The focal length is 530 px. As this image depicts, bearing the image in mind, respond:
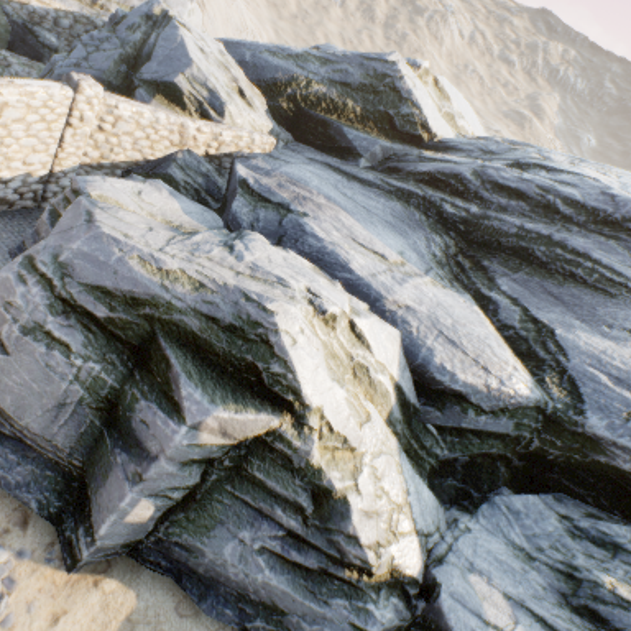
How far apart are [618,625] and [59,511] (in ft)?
23.4

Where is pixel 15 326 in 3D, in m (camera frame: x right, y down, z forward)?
(-3.85, 0.13, 6.41)

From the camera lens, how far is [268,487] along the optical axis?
22.9 feet

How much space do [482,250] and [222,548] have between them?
31.2 feet

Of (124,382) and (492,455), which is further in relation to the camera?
(492,455)

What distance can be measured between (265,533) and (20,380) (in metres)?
3.66

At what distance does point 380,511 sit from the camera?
7474mm

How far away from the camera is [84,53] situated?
13.7 meters

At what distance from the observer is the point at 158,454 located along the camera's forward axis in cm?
610

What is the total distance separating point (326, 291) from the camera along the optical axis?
8082mm

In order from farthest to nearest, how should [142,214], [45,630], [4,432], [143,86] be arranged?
[143,86] → [142,214] → [4,432] → [45,630]

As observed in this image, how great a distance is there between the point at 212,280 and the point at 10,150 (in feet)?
21.6

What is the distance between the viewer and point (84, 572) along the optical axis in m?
6.61

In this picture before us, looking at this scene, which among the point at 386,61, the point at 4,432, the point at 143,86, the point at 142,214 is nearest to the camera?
the point at 4,432

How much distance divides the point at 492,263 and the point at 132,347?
909 cm

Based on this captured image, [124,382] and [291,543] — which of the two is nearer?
[124,382]

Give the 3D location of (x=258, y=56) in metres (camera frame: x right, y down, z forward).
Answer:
(-1.98, -9.05, 17.13)

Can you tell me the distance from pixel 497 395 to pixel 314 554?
147 inches

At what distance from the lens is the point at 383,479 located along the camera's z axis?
773 cm

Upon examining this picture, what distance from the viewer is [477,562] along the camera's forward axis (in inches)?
321

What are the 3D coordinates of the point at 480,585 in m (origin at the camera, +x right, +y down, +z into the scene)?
(2.07, 3.42, 7.78)

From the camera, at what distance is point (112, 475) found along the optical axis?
6.40 metres

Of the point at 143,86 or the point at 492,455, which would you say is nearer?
the point at 492,455
